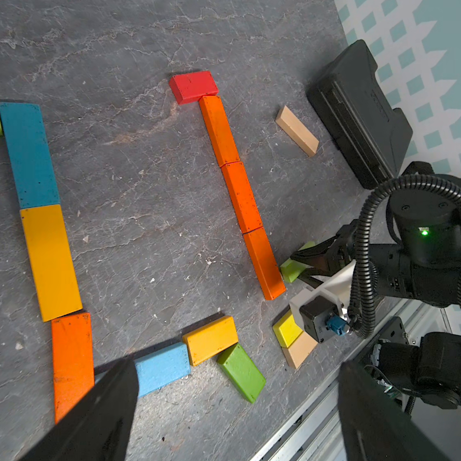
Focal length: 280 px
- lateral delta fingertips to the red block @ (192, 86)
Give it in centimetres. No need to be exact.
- Estimate: 5 cm left.
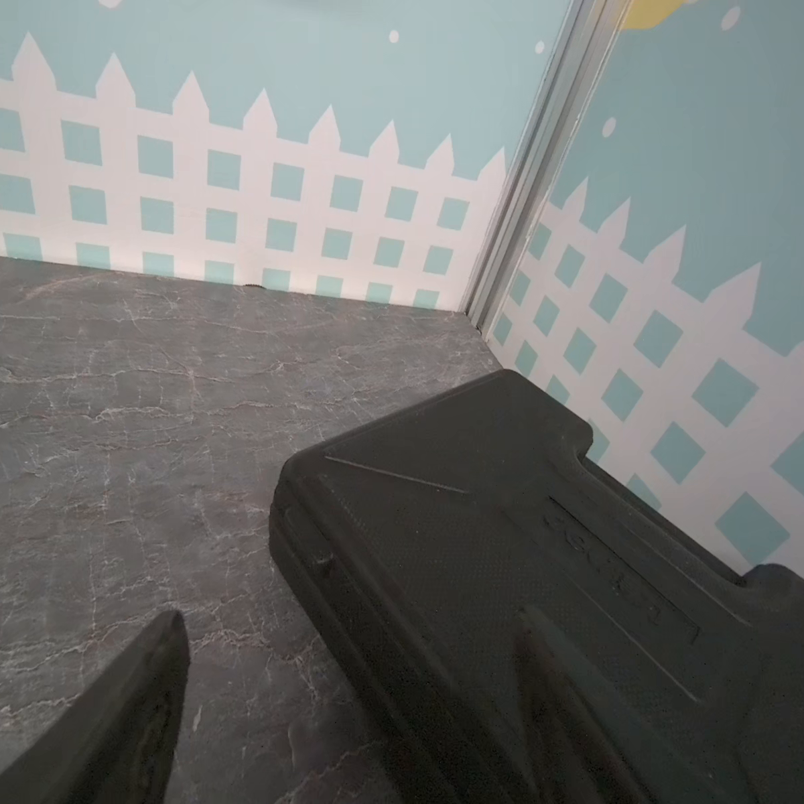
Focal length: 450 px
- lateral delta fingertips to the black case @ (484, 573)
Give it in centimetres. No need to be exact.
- Estimate: 5 cm right.
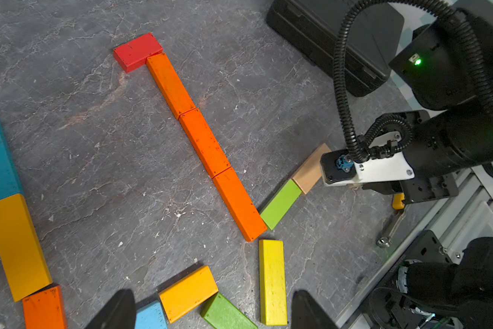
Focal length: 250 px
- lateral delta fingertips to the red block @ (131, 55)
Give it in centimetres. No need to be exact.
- Estimate: 11 cm left.
